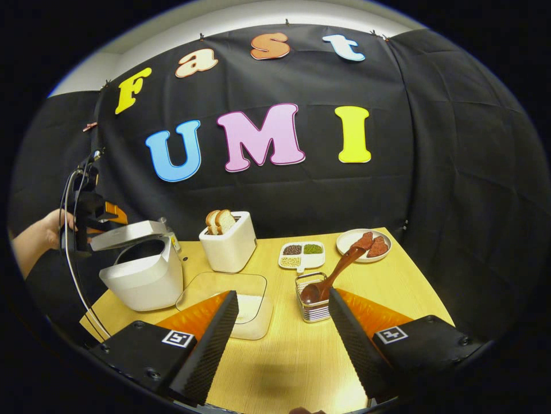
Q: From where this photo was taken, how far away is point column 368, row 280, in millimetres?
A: Depth: 431 mm.
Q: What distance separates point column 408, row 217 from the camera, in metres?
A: Close to 0.849 m.
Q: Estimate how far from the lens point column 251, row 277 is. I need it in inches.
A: I'd say 17.5 in.
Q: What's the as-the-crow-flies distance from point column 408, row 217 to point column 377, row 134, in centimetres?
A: Approximately 55.1 cm.
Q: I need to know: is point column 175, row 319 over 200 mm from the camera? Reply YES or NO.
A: NO
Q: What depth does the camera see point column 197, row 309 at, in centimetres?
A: Close to 10.0 cm.
